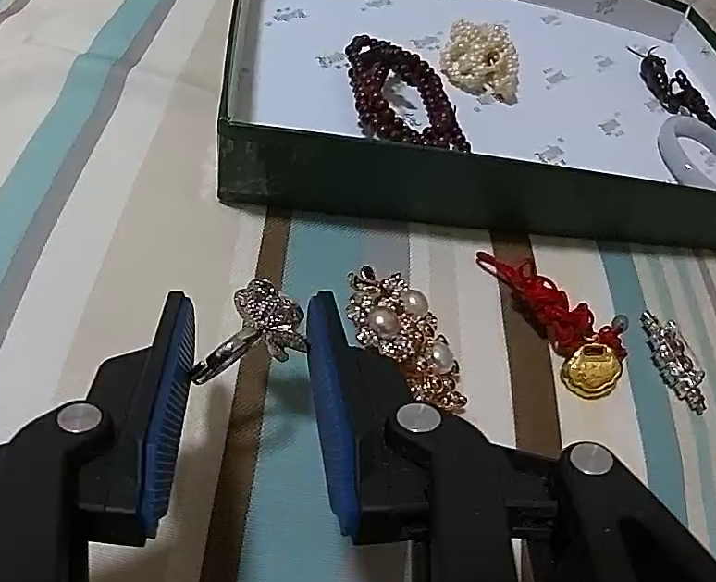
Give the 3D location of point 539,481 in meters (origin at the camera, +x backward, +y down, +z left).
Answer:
(-0.078, 0.028, -0.027)

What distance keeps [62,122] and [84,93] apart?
0.019 m

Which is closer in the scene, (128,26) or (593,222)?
(593,222)

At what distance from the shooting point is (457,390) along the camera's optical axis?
0.538 feet

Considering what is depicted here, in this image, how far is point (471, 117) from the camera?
0.243m

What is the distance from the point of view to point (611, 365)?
17.3 cm

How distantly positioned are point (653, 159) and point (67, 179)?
0.270 metres

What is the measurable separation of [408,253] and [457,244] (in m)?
0.020

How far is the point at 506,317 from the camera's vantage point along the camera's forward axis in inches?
7.29

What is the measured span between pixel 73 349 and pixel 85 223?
45mm

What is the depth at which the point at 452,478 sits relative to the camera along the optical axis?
0.074m

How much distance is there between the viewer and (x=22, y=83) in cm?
19.0

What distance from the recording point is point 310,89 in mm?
228

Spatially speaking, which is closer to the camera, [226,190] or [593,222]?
[226,190]

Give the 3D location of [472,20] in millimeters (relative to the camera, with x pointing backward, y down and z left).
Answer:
(-299, -151, -71)

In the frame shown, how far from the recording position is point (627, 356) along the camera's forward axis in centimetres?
18.8

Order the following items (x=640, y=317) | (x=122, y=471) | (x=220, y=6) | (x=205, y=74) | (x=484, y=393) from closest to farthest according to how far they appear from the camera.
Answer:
(x=122, y=471)
(x=484, y=393)
(x=640, y=317)
(x=205, y=74)
(x=220, y=6)

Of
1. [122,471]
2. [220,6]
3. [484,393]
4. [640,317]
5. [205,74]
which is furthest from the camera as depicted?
[220,6]

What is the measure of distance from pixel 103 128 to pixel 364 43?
0.119m

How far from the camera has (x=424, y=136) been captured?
0.215m

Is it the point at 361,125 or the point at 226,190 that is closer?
the point at 226,190

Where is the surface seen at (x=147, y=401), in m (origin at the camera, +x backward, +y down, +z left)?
(-0.083, 0.018, 0.031)

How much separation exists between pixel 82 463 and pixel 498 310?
0.144 metres
